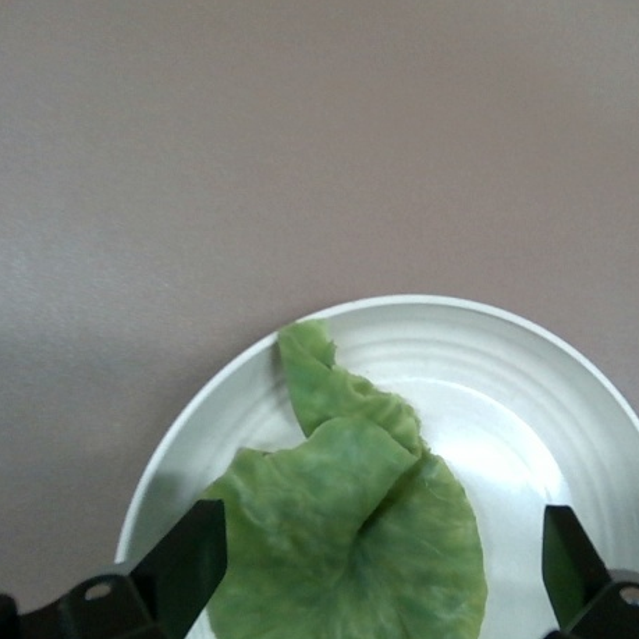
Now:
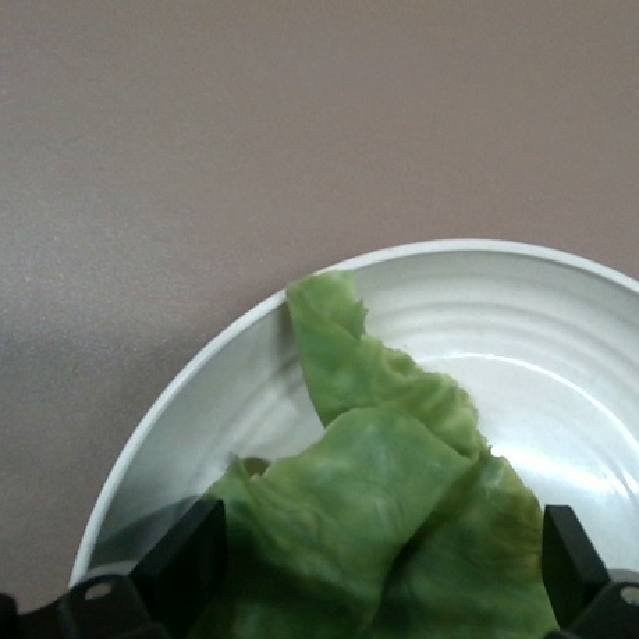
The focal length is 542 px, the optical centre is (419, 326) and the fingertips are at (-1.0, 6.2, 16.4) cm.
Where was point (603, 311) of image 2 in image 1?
[519, 347]
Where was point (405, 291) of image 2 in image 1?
[367, 331]
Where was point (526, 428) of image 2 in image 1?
[460, 434]
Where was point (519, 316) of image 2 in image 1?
[455, 350]
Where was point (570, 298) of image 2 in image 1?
[493, 337]
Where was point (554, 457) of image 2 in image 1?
[481, 456]
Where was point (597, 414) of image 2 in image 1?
[515, 424]
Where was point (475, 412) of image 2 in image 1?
[418, 422]
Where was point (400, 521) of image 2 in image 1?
[364, 500]
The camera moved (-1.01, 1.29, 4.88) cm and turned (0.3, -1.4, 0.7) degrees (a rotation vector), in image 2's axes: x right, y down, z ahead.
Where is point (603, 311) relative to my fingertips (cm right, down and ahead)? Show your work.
Match in image 1: (519, 347)
Lens distortion: small
With the camera's turn undone = (519, 347) rotated by (-0.3, 1.4, -0.7) degrees = (533, 349)
Disparity in x = 533 − 603 = -70 px
Pixels from centre = 533 − 419 = 114 px
Depth = (focal length × move right − pixels from centre × move ahead) ÷ disparity = (542 × (-1.01) − 114 × 4.88) ÷ (-70) = (-547.42 − 556.32) ÷ (-70) = -1103.74 ÷ (-70) = 15.8 cm
Right of the camera = (x − centre x) × depth ÷ focal length = (603 − 419) × 15.8 ÷ 542 = 5.4 cm
Down from the camera = (y − centre y) × depth ÷ focal length = (311 − 326) × 15.8 ÷ 542 = -0.4 cm
From the fingertips = (right, down, depth) − fingertips = (5.4, -0.4, 15.8) − (-1.0, 6.2, 16.4) = (6.4, -6.6, -0.6) cm
Between the fingers? no
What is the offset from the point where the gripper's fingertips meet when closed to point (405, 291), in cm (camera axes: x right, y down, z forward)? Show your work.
Match in image 1: (367, 331)
Lens distortion: small
With the camera's turn undone = (367, 331) rotated by (-0.3, 1.4, -0.7) degrees = (380, 334)
Disparity in y = 334 − 291 = 43 px
Pixels from centre = 334 − 326 = 8 px
Depth = (focal length × move down − pixels from centre × move ahead) ÷ disparity = (542 × 1.29 − 8 × 4.88) ÷ 43 = (699.18 − 39.04) ÷ 43 = 660.14 ÷ 43 = 15.4 cm
Right of the camera = (x − centre x) × depth ÷ focal length = (405 − 419) × 15.4 ÷ 542 = -0.4 cm
Down from the camera = (y − centre y) × depth ÷ focal length = (291 − 326) × 15.4 ÷ 542 = -1.0 cm
From the fingertips = (right, down, depth) − fingertips = (-0.4, -1.0, 15.4) − (-1.0, 6.2, 16.4) = (0.6, -7.2, -1.0) cm
Between the fingers? no
